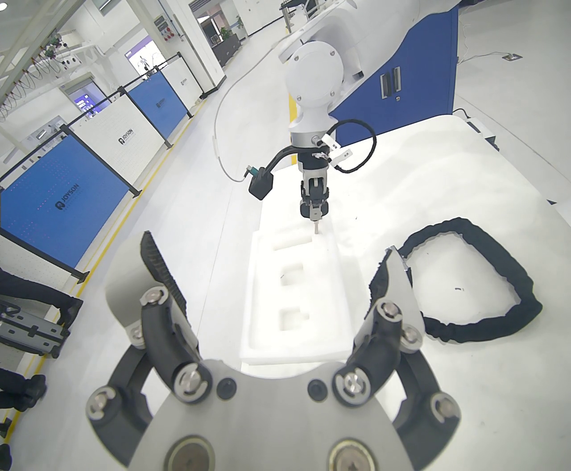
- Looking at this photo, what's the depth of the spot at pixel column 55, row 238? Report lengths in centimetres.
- Close to 215.6 centimetres.
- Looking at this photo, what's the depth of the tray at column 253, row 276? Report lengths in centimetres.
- Close to 47.5 centimetres.
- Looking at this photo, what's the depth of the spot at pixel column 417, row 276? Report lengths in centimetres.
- Close to 36.9 centimetres.
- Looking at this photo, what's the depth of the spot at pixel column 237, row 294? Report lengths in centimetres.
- Close to 133.5 centimetres.
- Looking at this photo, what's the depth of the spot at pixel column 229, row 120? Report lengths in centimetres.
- Close to 347.7 centimetres.
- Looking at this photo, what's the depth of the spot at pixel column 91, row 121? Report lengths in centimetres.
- Close to 272.5 centimetres.
